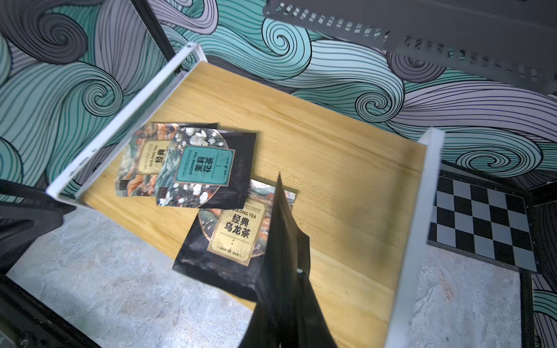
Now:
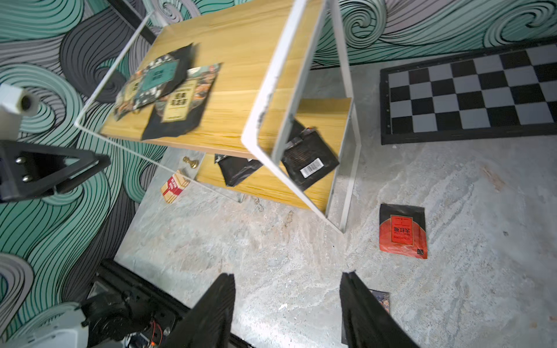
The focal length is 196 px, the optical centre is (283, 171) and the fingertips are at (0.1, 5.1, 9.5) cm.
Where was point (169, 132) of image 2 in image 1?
[222, 276]
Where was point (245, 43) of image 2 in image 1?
[327, 178]
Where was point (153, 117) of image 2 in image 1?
[194, 234]
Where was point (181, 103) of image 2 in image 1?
[242, 233]
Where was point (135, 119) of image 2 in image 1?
[157, 214]
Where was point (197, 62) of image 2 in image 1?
[258, 165]
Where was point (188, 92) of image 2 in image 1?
[251, 219]
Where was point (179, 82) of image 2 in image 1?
[238, 196]
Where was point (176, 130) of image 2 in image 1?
[236, 280]
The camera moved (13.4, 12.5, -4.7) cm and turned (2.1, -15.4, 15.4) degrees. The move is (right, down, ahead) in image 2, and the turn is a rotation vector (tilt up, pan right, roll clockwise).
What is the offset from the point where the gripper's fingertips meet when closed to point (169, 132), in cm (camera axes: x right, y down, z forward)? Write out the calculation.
In image 1: (222, 276)
Lens distortion: small
Corrected for the turn = (222, 276) rotated by (-2.1, 15.4, -15.4) degrees = (306, 288)
Disparity in y = 288 - 132 = 156 px
Pixels from centre = 288 - 171 = 117 px
Depth = (focal length · move down - pixels from centre · move ahead) / disparity = (196 · 12.5 - 117 · (-4.7)) / 156 = (2450 - (-549.9)) / 156 = 2999.9 / 156 = 19.2 cm
Right of the camera ≈ -11.2 cm
Down from the camera ≈ -3.6 cm
Offset = (right, down, depth) - fingertips = (-11.2, -3.6, 19.2) - (0.1, 5.1, 9.5) = (-11.3, -8.7, 9.7) cm
Is that point where the fingertips would close? no
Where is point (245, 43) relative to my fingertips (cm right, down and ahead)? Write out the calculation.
In image 1: (327, 178)
Lens distortion: small
Corrected for the turn = (327, 178) rotated by (-2.1, 15.4, -15.4) degrees = (388, 165)
Disparity in x = 388 - 245 = 143 px
Pixels from centre = 388 - 283 = 105 px
Depth = (focal length · move right - pixels from centre · move ahead) / disparity = (196 · 13.4 - 105 · (-4.7)) / 143 = (2626.4 - (-493.5)) / 143 = 3119.9 / 143 = 21.8 cm
Right of the camera ≈ -4.2 cm
Down from the camera ≈ -13.4 cm
Offset = (right, down, depth) - fingertips = (-4.2, -13.4, 21.8) - (0.1, 5.1, 9.5) = (-4.3, -18.5, 12.3) cm
Is that point where the fingertips would close? no
